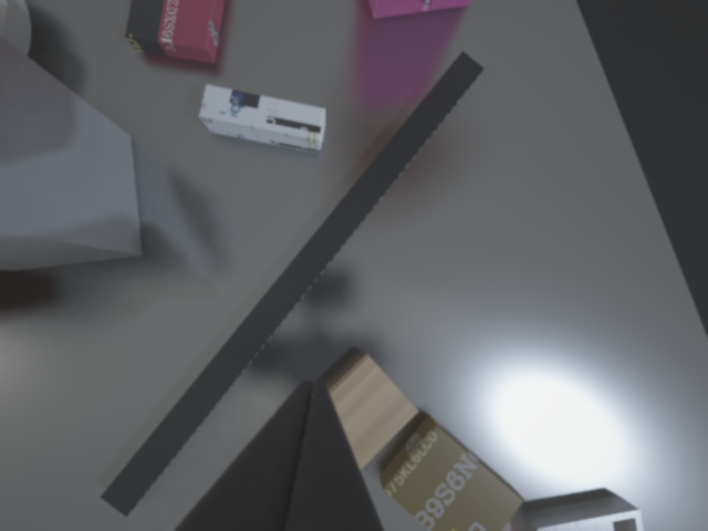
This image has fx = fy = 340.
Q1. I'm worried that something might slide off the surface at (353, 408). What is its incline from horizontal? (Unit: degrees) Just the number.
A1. 0

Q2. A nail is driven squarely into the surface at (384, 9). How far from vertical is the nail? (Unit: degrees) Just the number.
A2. 90

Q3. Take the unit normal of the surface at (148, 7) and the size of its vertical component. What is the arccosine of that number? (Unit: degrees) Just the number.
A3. 0

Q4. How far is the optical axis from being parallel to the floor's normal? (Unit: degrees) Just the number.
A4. 6

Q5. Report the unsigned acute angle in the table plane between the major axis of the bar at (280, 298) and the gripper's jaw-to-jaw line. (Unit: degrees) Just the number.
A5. 53

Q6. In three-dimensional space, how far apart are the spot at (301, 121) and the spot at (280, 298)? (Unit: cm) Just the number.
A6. 7.5

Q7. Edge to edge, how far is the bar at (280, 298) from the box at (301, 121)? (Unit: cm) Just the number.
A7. 2.2

